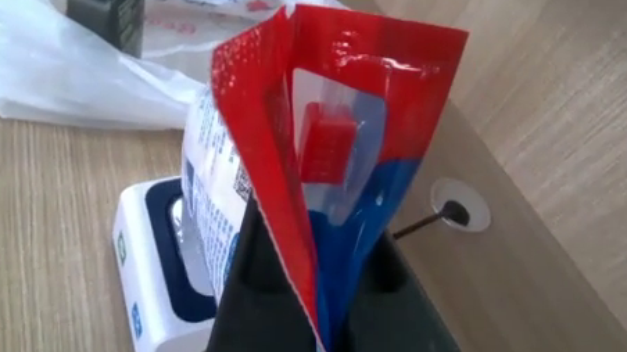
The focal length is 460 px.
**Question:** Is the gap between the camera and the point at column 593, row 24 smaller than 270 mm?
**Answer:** Nope.

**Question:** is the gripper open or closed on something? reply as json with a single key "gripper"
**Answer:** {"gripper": "closed"}

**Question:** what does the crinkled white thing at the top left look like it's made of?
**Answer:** thin, see-through plastic

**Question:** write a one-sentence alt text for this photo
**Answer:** a shiny red and blue packet with a clear window in front of the camera, with a white and navy object and a crinkled bag on a wood-look surface behind it.

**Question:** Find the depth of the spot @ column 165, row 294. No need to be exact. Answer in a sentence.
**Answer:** The spot @ column 165, row 294 sits 212 mm from the camera.

